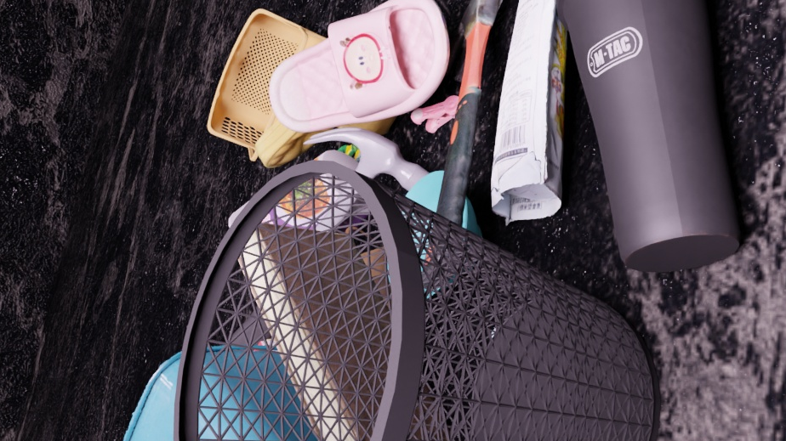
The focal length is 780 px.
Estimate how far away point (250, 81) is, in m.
1.004
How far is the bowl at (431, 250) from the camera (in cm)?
71.0
